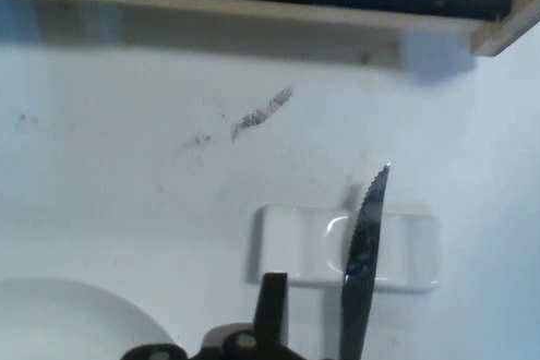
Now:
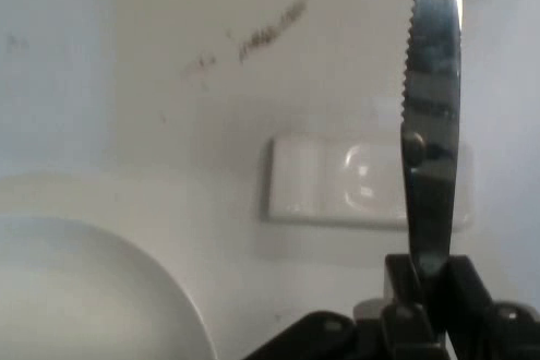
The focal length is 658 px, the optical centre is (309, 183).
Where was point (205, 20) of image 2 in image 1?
[203, 103]
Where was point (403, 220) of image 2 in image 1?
[378, 283]
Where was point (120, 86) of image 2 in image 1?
[125, 160]
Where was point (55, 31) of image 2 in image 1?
[67, 110]
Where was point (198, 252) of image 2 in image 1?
[192, 312]
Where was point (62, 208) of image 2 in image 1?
[68, 271]
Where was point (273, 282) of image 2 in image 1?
hidden
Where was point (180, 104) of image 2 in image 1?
[179, 177]
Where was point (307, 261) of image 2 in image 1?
[291, 320]
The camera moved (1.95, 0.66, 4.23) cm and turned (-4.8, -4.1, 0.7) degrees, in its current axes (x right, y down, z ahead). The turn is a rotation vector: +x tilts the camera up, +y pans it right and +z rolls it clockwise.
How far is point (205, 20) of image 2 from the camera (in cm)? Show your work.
Match in image 1: (203, 103)
Lens distortion: small
Without the rotation = (203, 103) rotated by (4.8, 4.1, -0.7) degrees = (248, 48)
Parallax in x = 248 − 205 = 43 px
Pixels from centre = 248 − 309 = -61 px
Depth = (focal length × move right − pixels from centre × move ahead) ÷ parallax = (658 × 1.95 − (-61) × 4.23) ÷ 43 = (1283.1 − (-258.03)) ÷ 43 = 1541.13 ÷ 43 = 35.8 cm
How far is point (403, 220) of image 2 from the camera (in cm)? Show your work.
Match in image 1: (378, 283)
Lens distortion: small
Without the rotation = (378, 283) rotated by (4.8, 4.1, -0.7) degrees = (426, 227)
Parallax in x = 426 − 403 = 23 px
Pixels from centre = 426 − 309 = 117 px
Depth = (focal length × move right − pixels from centre × move ahead) ÷ parallax = (658 × 1.95 − 117 × 4.23) ÷ 23 = (1283.1 − 494.91) ÷ 23 = 788.19 ÷ 23 = 34.3 cm
